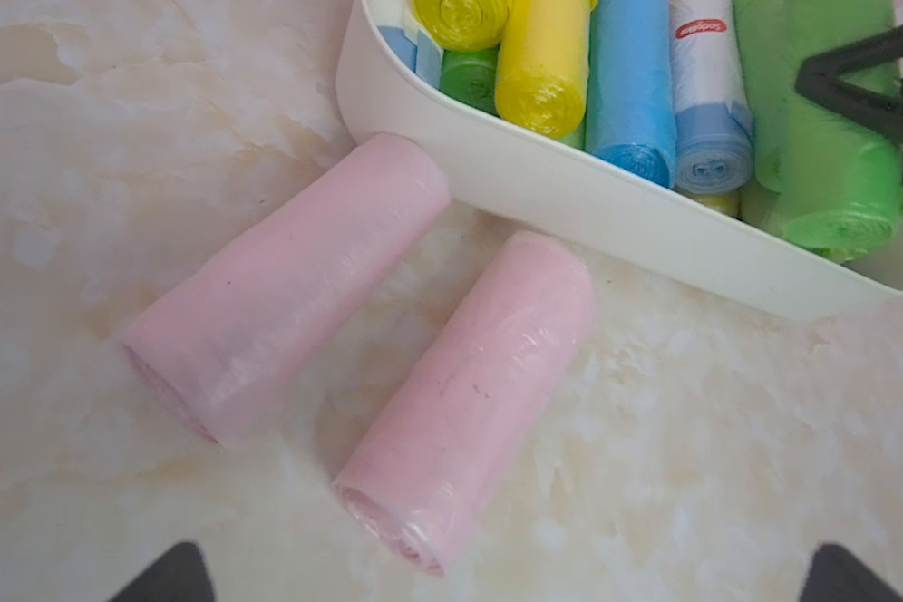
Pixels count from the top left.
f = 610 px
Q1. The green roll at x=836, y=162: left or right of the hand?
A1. right

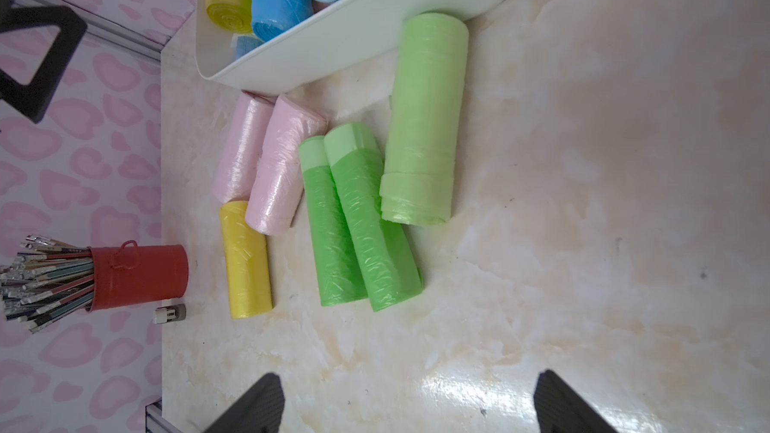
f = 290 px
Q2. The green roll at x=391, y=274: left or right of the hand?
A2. left

